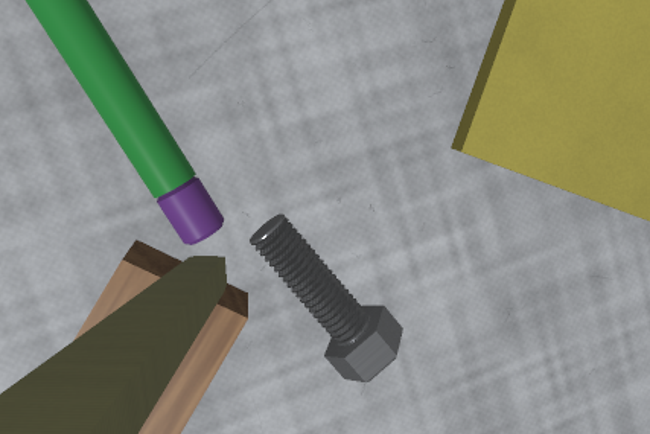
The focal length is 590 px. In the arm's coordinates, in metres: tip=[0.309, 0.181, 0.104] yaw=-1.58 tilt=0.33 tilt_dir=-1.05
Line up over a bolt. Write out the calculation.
Bolt: pixel (331, 303)
Spot straight below the gripper: (410, 225)
Gap right in the image ≈ -0.021 m
Gap up in the image ≈ -0.014 m
Image right, in the arm's axes = (cos(yaw), sin(yaw)) = (cos(-1.58), sin(-1.58)) = (-0.009, -1.000)
Image up, in the arm's axes = (-sin(yaw), cos(yaw)) = (1.000, -0.009)
Move = gap right × image right + gap up × image up = -0.021 × (-0.009, -1.000) + (-0.014) × (1.000, -0.009) = (-0.014, 0.021) m
Target = tip + move = (0.309, 0.181) + (-0.014, 0.021) = (0.295, 0.202) m
Length of the move = √((-0.014)² + 0.021²) = 0.025 m
Lined up already (within 0.02 m)? 0.025 ≥ 0.02, so no
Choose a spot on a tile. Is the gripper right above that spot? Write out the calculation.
Tile: pixel (611, 63)
Spot straight below the gripper: (410, 225)
Gap right in the image ≈ 0.050 m
Gap up in the image ≈ 0.040 m
Image right, in the arm's axes = (cos(yaw), sin(yaw)) = (cos(-1.58), sin(-1.58)) = (-0.009, -1.000)
Image up, in the arm's axes = (-sin(yaw), cos(yaw)) = (1.000, -0.009)
Move = gap right × image right + gap up × image up = 0.050 × (-0.009, -1.000) + 0.040 × (1.000, -0.009) = (0.040, -0.050) m
Target = tip + move = (0.309, 0.181) + (0.040, -0.050) = (0.349, 0.131) m
Length of the move = √(0.040² + (-0.050)²) = 0.064 m
Lined up (within 0.02 m)? 0.064 ≥ 0.02, so no
